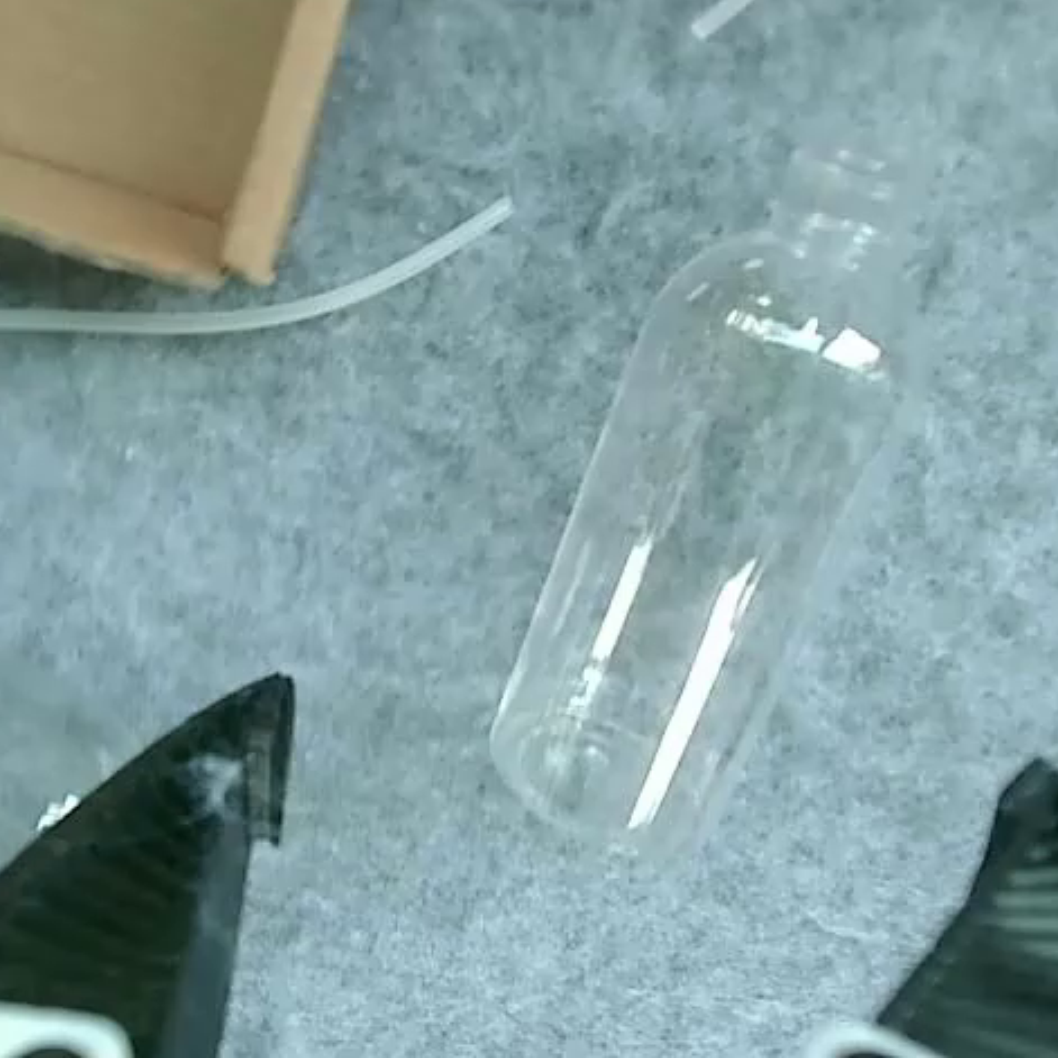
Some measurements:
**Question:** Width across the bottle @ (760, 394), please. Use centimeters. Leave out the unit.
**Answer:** 4.6

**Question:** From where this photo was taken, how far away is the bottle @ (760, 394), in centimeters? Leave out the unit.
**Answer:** 17.5

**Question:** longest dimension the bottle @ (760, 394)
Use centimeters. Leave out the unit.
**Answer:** 13.4

